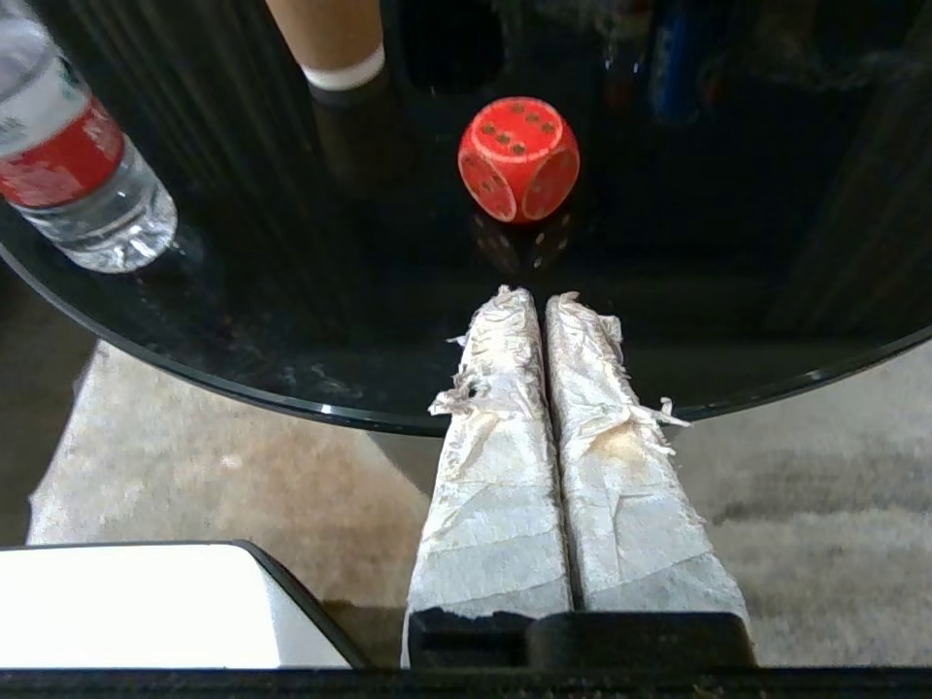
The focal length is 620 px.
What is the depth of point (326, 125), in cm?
41.1
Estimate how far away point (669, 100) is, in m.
0.395
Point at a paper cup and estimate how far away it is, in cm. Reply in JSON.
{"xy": [332, 44], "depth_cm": 39.8}
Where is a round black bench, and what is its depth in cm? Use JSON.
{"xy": [832, 291], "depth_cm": 31.8}
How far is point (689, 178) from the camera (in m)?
0.363
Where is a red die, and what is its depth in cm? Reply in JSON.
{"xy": [519, 158], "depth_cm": 31.5}
